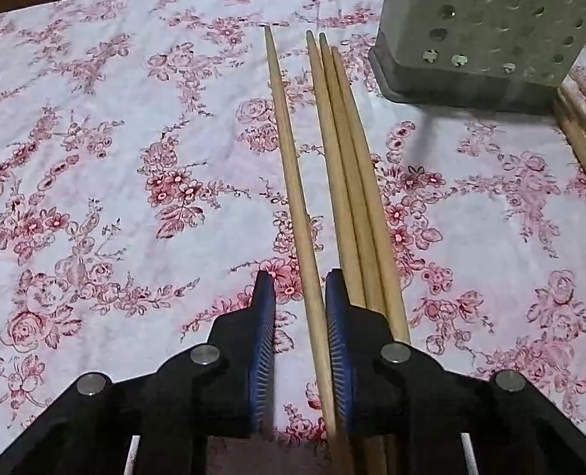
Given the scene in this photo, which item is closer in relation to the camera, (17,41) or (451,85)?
(451,85)

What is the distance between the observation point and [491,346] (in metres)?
0.13

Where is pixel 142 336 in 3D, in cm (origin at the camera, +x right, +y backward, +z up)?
(-5.2, -12.2, -3.6)

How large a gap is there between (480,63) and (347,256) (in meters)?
0.14

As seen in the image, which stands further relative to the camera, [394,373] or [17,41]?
[17,41]

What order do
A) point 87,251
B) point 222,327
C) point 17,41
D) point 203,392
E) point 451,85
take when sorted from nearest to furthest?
1. point 203,392
2. point 222,327
3. point 87,251
4. point 451,85
5. point 17,41

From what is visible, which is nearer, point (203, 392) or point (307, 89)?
point (203, 392)

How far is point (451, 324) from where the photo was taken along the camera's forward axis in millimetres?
131

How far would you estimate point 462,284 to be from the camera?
5.52 inches

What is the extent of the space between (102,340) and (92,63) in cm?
18.1

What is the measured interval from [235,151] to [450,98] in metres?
0.13

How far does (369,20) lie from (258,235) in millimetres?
206

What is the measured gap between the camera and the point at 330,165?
0.543 ft

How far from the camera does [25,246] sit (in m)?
0.13

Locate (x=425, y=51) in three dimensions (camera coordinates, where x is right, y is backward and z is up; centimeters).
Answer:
(7.0, -17.1, 9.6)

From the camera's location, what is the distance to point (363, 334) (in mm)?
88

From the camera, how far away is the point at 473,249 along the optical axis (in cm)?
14.9

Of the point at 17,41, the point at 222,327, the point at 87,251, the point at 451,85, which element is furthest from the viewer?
the point at 17,41

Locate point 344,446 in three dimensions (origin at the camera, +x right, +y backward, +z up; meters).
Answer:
(0.016, -0.108, -0.068)

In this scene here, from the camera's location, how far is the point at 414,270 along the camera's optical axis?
0.469ft

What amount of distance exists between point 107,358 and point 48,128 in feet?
0.44

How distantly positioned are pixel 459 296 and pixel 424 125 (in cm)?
9.8

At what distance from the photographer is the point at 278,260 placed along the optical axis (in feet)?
0.47
